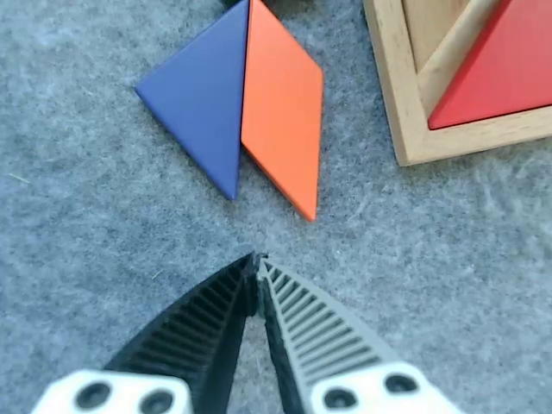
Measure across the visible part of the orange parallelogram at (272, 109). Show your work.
Physical span ≈ 2.5 cm
Edge pixels: (242, 108), (322, 112)
Apparent span = √((322 - 242)² + (112 - 108)²) = 80 px
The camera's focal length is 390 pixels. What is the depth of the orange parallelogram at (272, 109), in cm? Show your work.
Distance = focal length · physical span / apparent span = 390 · 2.5 / 80 = 12.2 cm
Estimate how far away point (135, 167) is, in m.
0.127
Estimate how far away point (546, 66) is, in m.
0.119
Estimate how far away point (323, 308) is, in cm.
9.5
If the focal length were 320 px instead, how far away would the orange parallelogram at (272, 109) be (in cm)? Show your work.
Distance = focal length · physical span / apparent span = 320 · 2.5 / 80 = 10.0 cm
